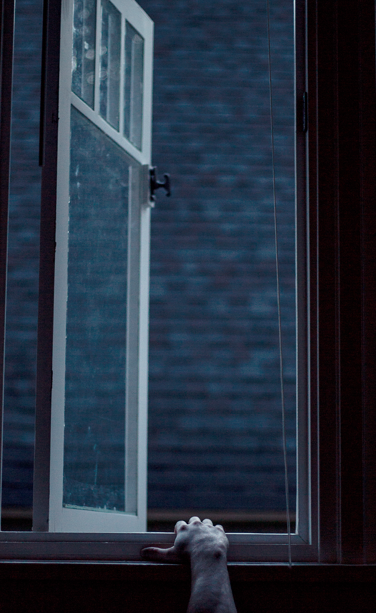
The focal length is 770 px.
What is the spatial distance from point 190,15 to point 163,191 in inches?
60.6

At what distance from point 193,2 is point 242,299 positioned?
7.29 feet

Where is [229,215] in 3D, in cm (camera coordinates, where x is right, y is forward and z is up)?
(26, 481, 56)

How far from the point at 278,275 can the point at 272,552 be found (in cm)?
64

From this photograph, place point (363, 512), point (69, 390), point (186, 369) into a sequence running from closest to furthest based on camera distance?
1. point (363, 512)
2. point (69, 390)
3. point (186, 369)

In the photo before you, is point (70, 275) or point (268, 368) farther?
point (268, 368)

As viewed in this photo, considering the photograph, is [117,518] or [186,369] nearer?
[117,518]

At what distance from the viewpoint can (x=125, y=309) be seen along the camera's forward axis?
2.31 metres

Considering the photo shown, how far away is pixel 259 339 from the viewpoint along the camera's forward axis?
462 centimetres

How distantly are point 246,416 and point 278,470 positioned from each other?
369 millimetres

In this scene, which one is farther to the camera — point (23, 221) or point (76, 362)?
point (23, 221)

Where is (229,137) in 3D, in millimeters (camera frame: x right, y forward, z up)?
(264, 4993, 1075)

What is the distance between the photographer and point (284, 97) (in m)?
5.06

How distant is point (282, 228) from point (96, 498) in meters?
3.00

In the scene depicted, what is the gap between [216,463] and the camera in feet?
14.5

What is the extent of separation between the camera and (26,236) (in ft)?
15.0

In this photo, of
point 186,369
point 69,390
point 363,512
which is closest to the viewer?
point 363,512

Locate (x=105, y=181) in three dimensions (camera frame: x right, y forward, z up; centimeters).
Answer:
(-23, 219, 35)

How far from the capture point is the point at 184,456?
443 centimetres

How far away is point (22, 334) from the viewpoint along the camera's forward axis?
174 inches

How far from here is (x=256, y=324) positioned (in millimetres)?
4647

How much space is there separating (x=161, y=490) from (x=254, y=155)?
7.19 ft

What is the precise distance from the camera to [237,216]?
4.80 metres
